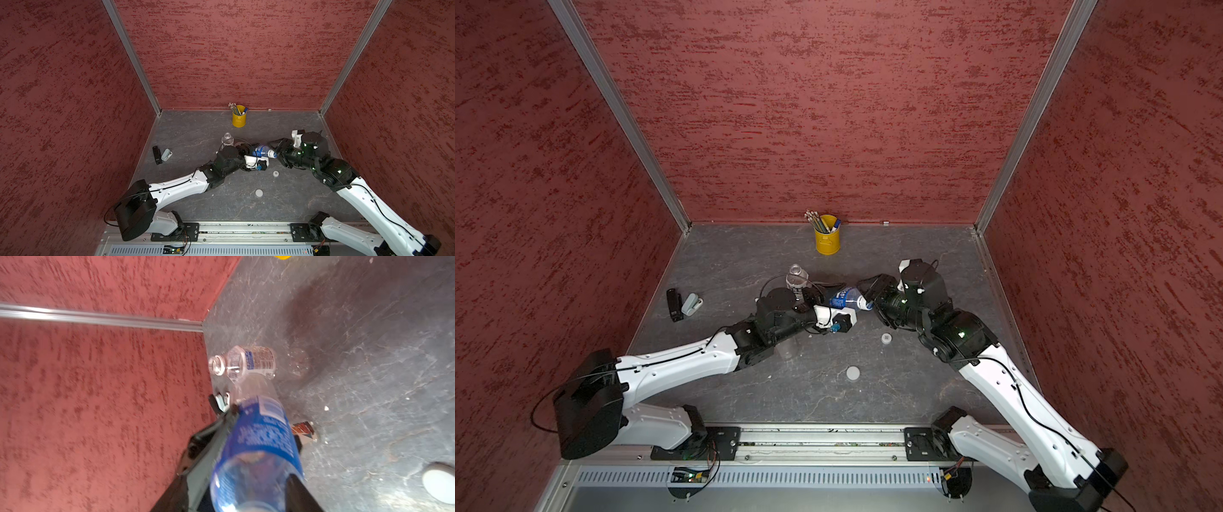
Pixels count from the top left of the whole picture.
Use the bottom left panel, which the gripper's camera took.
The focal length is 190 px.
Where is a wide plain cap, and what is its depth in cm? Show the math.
Pixel: (444, 486)
Endpoints: (436, 499), (454, 466)
Size in the image = sqrt((454 - 436)**2 + (499 - 466)**2) = 38 px
Physical size ~ 4.7 cm
Distance = focal length * physical size / size in the image = 190 * 4.7 / 38 = 23.5 cm
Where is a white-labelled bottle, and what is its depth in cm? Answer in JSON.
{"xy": [244, 362], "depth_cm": 31.0}
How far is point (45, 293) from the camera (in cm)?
59.6
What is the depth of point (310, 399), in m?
0.40
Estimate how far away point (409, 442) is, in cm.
26.5
